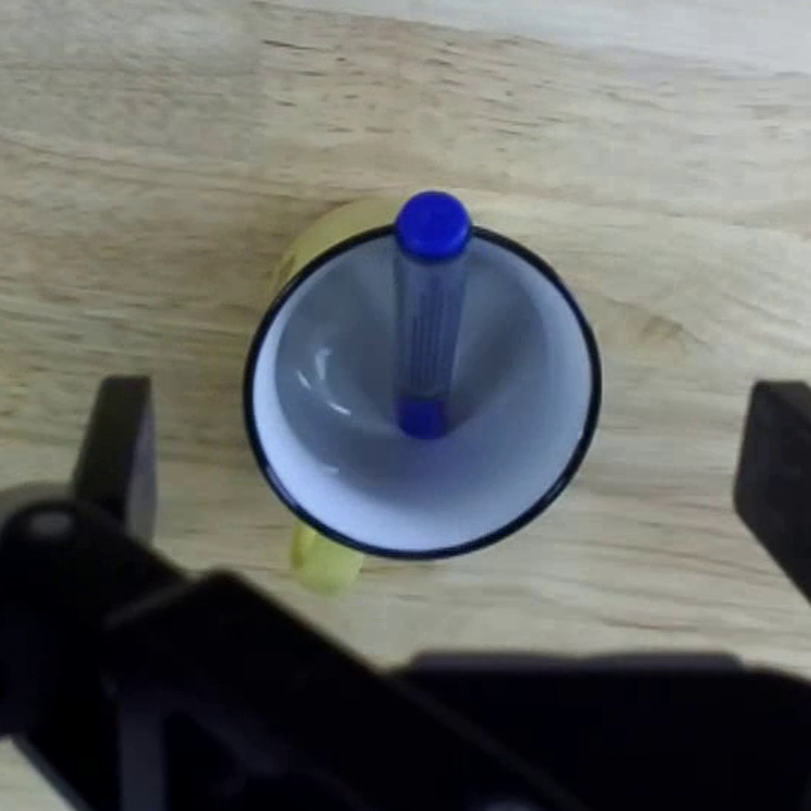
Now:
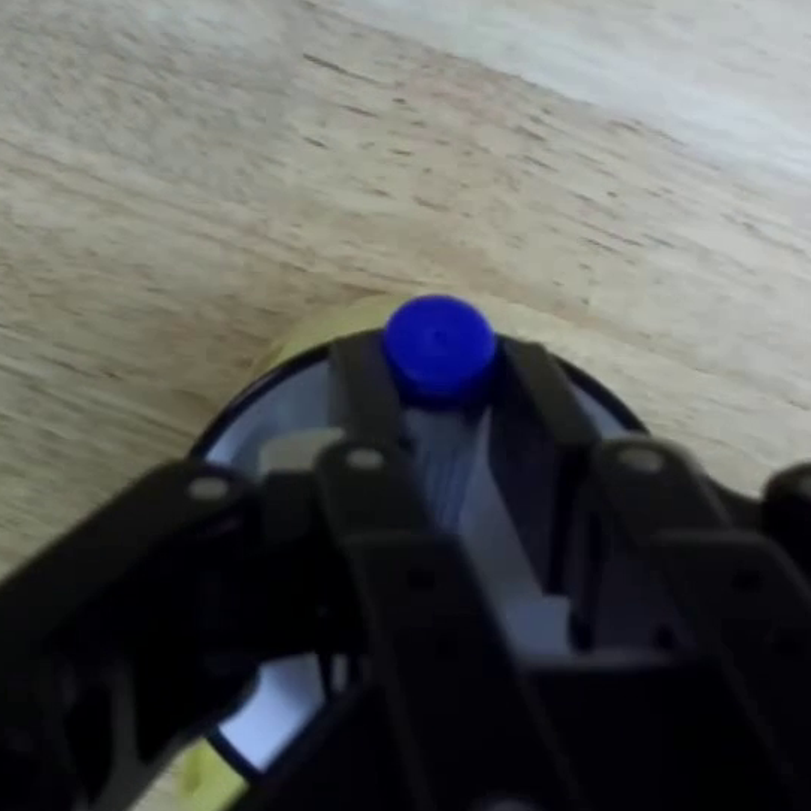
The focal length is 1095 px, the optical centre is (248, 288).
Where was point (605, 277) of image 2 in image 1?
[517, 154]
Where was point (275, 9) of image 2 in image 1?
[235, 12]
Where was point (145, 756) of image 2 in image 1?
on the gripper
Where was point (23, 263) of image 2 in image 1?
[93, 239]
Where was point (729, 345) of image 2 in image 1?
[616, 183]
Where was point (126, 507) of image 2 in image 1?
on the gripper
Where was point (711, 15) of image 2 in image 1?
out of view
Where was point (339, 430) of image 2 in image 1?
on the gripper
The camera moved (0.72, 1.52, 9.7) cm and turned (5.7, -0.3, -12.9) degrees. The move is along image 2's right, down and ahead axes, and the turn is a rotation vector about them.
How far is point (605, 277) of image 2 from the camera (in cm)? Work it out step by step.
Match in image 1: (517, 154)
Lens distortion: small
Without the rotation = (517, 154) rotated by (-5.7, 0.3, 12.9) degrees = (533, 326)
Disparity in x = 533 - 605 = -72 px
Pixels from centre = 533 - 248 = 285 px
Depth = (focal length * move right - pixels from centre * move ahead) / disparity = (1095 * 0.72 - 285 * 9.7) / (-72) = (788.4 - 2764.5) / (-72) = -1976.1 / (-72) = 27.4 cm
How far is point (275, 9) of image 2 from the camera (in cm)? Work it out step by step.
Match in image 1: (235, 12)
Lens distortion: small
Without the rotation = (235, 12) rotated by (-5.7, 0.3, 12.9) degrees = (290, 129)
Disparity in y = 129 - 9 = 120 px
Pixels from centre = 129 - 288 = -159 px
Depth = (focal length * move down - pixels from centre * move ahead) / disparity = (1095 * 1.52 - (-159) * 9.7) / 120 = (1664.4 - (-1542.3)) / 120 = 3206.7 / 120 = 26.7 cm
